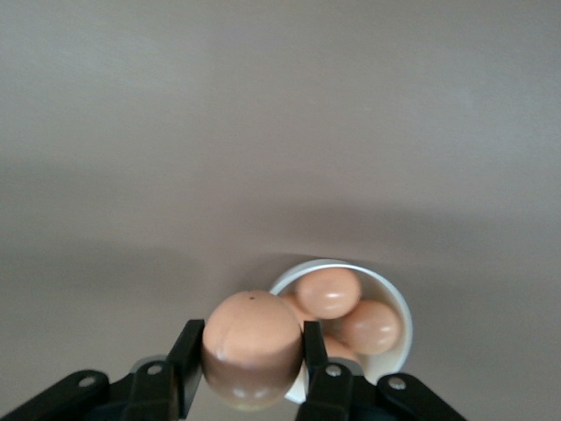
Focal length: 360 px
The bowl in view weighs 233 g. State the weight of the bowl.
233 g

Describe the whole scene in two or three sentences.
A black two-fingered gripper holds a smooth, brownish-pink egg-shaped object above a plain grey surface. Just beyond it sits a white bowl holding several more objects of the same kind. Soft shadows fall across the otherwise empty surface.

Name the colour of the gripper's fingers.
The gripper's fingers are black.

Checking: how far is the bowl at (398, 307) from my camera right now? In cm, please. Spell it out.
twenty-seven centimetres

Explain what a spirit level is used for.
A spirit level is used to check whether a surface is perfectly horizontal or vertical.

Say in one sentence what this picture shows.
The picture shows a black gripper holding an egg-like object next to a round container with more of them inside.

